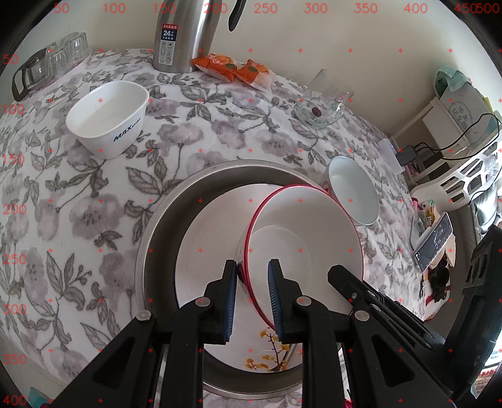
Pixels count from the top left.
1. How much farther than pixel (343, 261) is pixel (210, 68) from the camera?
5.4 inches
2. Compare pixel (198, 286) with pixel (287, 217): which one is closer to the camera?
Pixel (198, 286)
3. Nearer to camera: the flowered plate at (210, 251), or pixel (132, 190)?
The flowered plate at (210, 251)
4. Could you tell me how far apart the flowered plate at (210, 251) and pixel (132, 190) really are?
5.3 inches
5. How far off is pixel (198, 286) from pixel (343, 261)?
5.0 inches
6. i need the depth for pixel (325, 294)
6.1 inches
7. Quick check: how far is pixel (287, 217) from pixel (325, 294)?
3.1 inches
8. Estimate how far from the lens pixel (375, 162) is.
16.2 inches
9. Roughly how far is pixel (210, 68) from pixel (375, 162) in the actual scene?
17.7 inches
